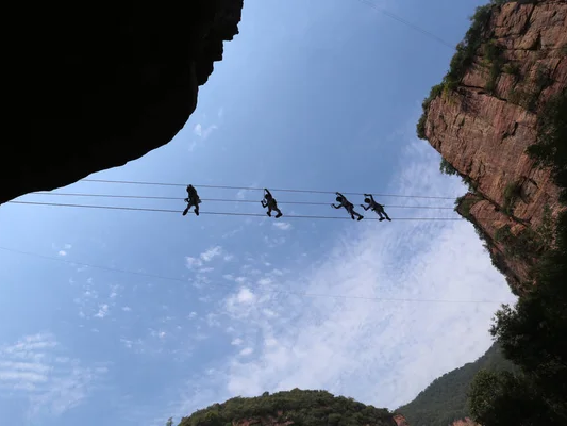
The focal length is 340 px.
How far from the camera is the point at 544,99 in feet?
67.9

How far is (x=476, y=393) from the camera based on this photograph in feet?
81.2

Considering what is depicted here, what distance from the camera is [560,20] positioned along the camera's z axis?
20843mm

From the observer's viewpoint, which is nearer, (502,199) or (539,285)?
(539,285)

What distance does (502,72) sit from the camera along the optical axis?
24.4 meters

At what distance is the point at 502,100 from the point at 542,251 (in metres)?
10.9

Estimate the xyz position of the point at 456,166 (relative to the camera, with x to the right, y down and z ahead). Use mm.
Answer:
(14815, -3962, 29004)

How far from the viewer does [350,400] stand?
68.5 m

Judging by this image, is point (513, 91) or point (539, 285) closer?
point (539, 285)

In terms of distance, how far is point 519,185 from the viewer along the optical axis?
22649 mm

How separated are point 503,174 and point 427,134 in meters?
10.5

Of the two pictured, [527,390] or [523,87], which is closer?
[527,390]

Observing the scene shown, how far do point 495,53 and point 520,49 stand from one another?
1.95 metres

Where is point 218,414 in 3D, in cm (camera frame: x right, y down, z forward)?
(-1149, 3554, 5953)

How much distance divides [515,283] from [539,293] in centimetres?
1247

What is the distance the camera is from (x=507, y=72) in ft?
77.6

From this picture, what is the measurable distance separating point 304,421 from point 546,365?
4885 centimetres

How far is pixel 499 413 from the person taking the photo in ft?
56.3

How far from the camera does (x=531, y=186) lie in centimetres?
2171

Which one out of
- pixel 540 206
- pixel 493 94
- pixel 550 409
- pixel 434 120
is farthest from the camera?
pixel 434 120

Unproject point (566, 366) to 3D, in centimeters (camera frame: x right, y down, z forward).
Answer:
(1220, 663, 1465)

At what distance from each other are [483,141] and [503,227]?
6.75 metres

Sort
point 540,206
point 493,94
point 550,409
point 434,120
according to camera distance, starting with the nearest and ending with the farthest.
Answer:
point 550,409
point 540,206
point 493,94
point 434,120
